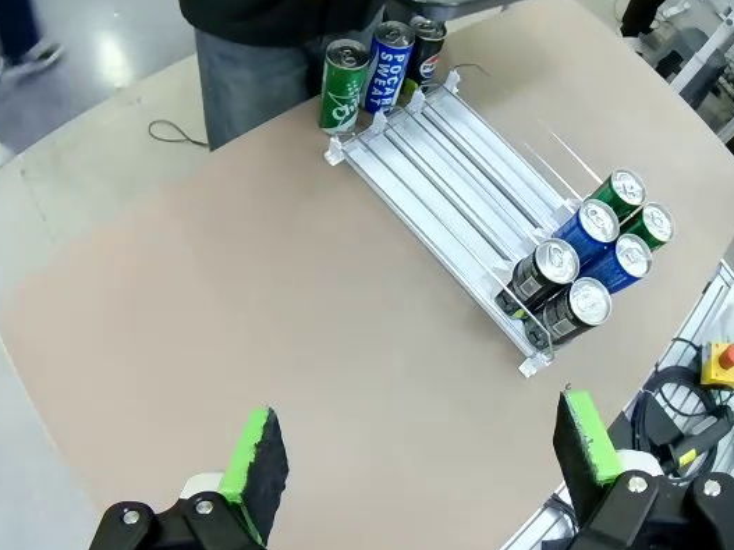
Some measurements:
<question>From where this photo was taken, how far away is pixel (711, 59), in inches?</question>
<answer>68.8 inches</answer>
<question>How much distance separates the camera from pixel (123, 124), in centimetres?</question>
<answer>164.3 centimetres</answer>
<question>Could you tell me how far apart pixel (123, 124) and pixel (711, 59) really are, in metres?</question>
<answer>2.477 metres</answer>
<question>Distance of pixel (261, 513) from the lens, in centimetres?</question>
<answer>11.6 centimetres</answer>
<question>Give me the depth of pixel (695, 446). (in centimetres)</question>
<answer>68.0 centimetres</answer>
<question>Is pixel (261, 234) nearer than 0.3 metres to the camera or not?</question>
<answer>no</answer>
